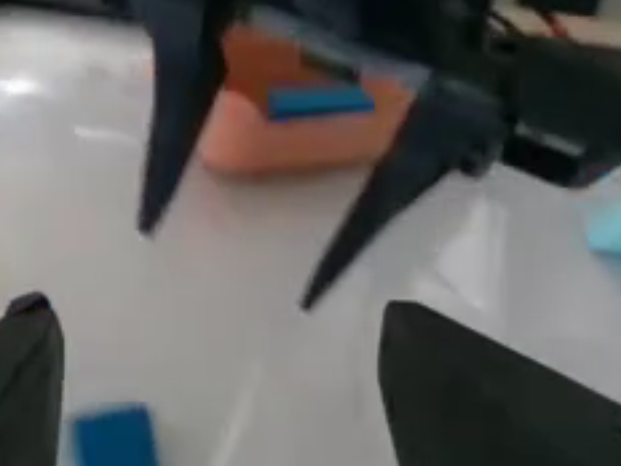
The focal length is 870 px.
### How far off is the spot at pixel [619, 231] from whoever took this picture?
50.1 cm.

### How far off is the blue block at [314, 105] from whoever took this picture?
53.2 cm.

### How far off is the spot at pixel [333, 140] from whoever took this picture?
52.7 cm.

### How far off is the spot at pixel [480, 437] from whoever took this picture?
8.6 cm.

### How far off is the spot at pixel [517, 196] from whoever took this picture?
54.2 cm.

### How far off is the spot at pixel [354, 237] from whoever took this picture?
27.7 cm.

